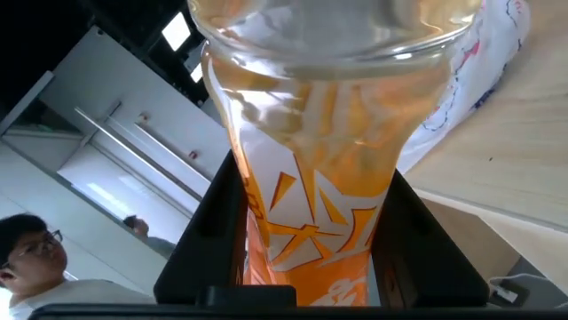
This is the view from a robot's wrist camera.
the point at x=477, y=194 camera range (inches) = 11.3
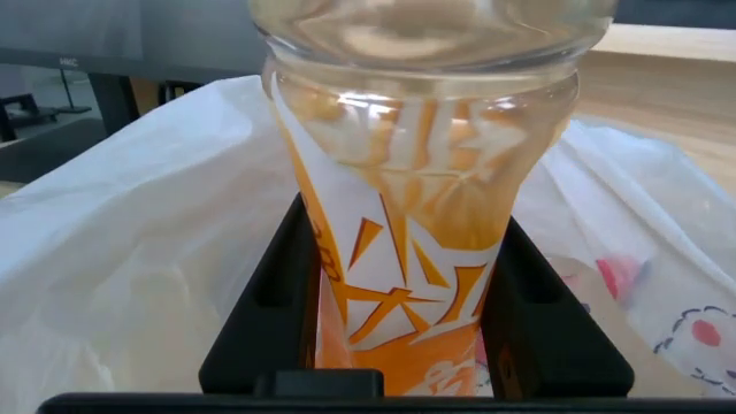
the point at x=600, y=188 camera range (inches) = 7.6
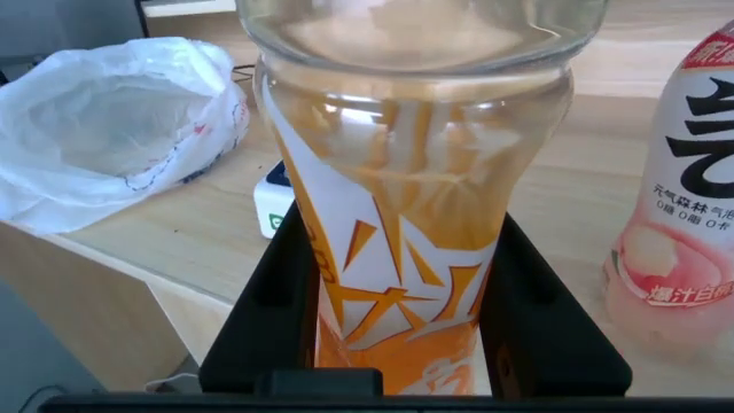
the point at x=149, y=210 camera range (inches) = 17.7
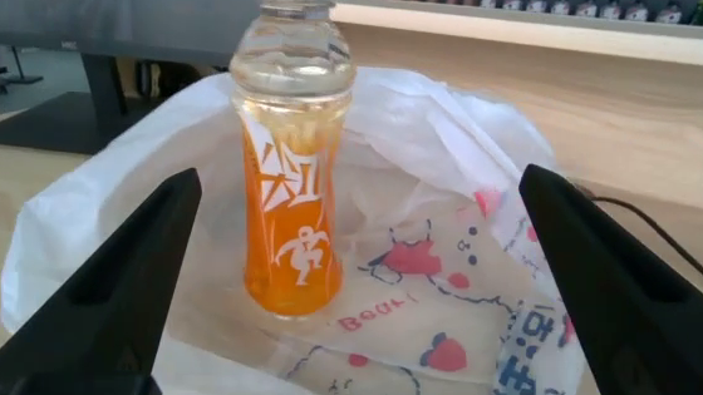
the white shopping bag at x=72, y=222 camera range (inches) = 6.3
